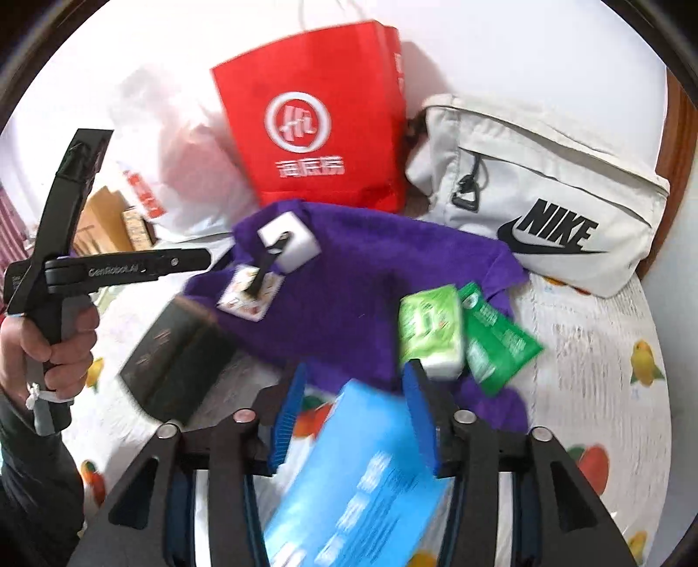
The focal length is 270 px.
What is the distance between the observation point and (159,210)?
334 mm

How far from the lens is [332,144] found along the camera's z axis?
29.0 centimetres

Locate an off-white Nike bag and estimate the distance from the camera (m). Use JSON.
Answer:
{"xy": [545, 188], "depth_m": 0.205}

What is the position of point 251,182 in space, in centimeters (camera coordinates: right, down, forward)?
(-17.6, -19.4, 40.1)

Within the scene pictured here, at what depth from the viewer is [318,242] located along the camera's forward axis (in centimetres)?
35.3

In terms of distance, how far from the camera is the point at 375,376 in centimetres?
22.6

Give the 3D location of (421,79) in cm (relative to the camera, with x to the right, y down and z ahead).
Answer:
(9.6, -31.3, 28.3)

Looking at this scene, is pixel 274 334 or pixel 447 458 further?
pixel 274 334

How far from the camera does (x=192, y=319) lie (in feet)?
0.726

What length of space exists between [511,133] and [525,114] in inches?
1.25

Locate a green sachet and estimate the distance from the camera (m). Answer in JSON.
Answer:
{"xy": [497, 345], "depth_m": 0.183}

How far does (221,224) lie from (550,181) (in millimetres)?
456

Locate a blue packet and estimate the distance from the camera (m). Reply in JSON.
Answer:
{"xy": [362, 480], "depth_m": 0.128}

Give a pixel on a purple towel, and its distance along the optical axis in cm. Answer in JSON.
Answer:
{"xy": [358, 297], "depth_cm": 28.6}

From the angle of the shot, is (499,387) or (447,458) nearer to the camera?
(447,458)

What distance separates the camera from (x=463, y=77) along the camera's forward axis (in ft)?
0.857

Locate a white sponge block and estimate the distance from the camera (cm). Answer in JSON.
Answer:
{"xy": [294, 244], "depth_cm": 30.7}

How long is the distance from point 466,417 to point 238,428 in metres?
0.069

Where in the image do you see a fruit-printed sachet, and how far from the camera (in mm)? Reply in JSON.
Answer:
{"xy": [249, 307], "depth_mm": 294}

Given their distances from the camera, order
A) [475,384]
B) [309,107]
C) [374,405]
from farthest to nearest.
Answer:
[309,107] → [475,384] → [374,405]

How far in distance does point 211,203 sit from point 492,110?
40.2 centimetres

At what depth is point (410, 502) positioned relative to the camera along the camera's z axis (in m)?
0.116

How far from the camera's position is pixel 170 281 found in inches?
14.32
